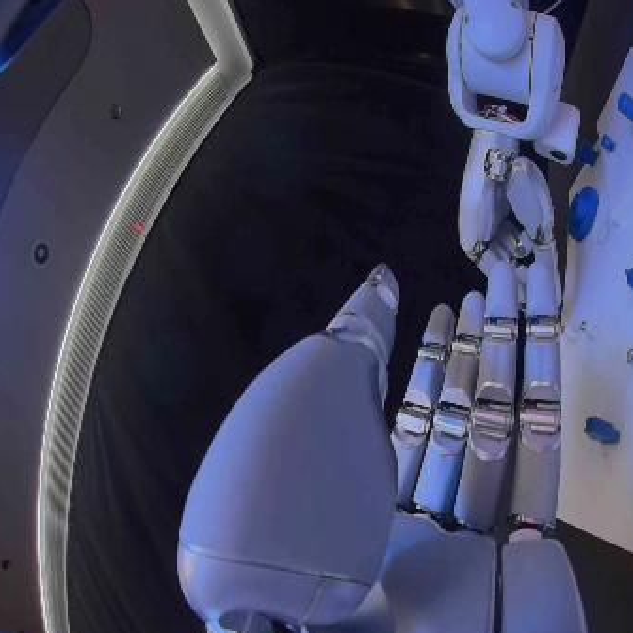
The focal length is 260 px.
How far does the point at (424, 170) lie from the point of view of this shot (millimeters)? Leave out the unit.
641
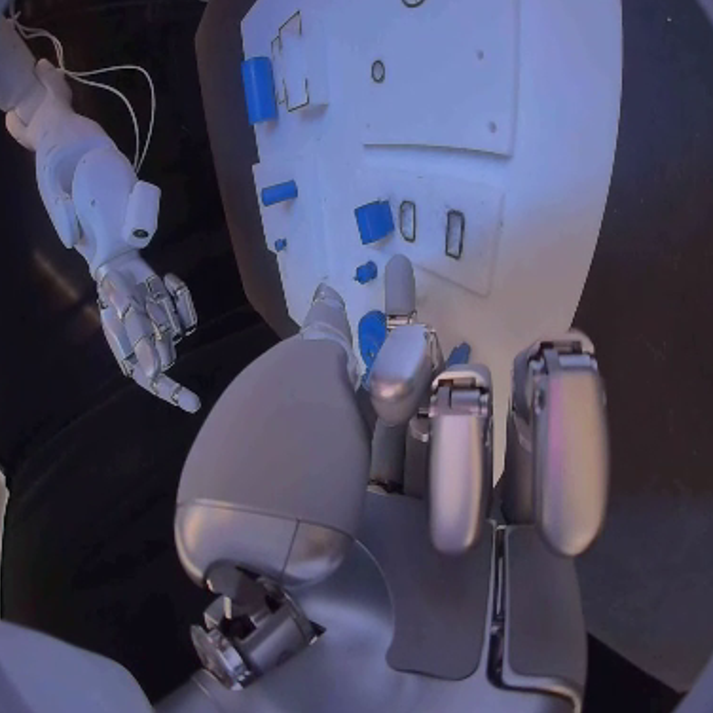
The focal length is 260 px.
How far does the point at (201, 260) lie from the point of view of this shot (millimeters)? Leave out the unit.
821
